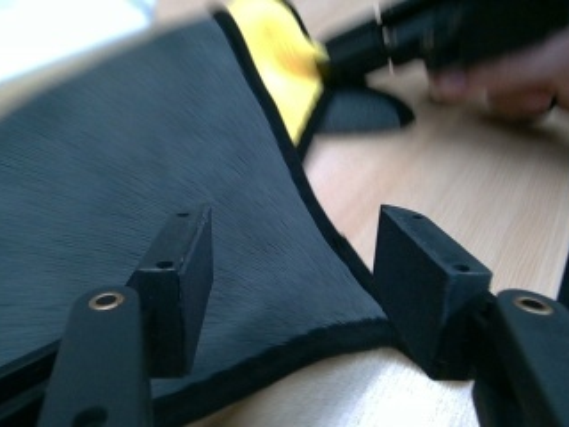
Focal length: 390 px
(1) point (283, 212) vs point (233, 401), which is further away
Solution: point (283, 212)
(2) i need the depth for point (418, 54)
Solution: 8.3 inches
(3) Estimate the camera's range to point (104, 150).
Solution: 6.8 inches
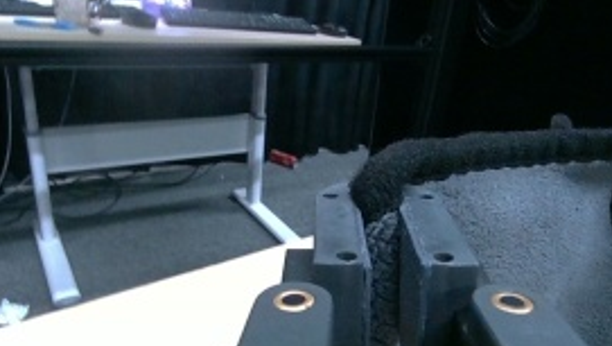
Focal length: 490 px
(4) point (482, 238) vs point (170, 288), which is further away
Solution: point (170, 288)
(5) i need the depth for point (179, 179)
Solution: 84.3 inches
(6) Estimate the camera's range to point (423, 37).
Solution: 58.6 inches
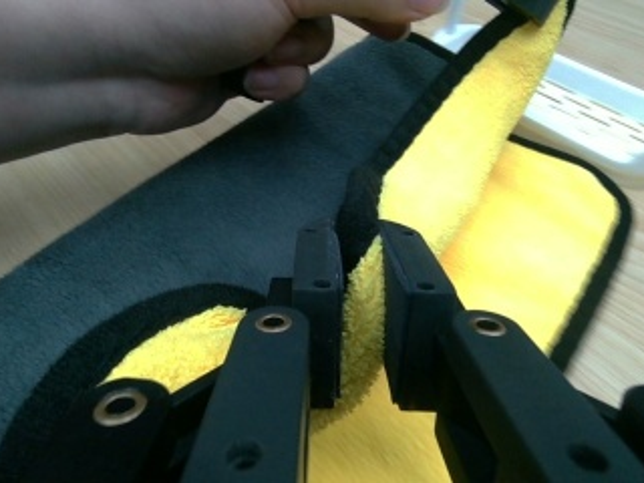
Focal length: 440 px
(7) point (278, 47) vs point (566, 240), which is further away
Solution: point (566, 240)
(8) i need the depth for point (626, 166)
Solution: 9.3 inches
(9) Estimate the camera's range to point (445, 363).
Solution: 3.0 inches
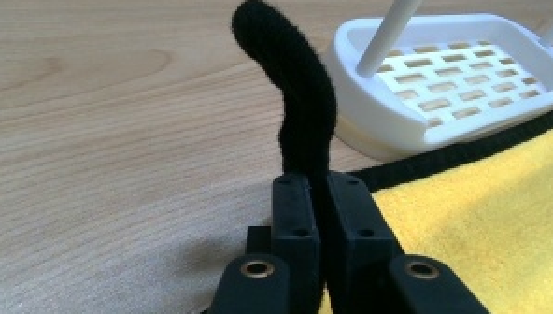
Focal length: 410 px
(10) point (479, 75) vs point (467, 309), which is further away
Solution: point (479, 75)
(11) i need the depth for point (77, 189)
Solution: 4.7 inches
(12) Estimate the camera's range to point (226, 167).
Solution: 5.6 inches
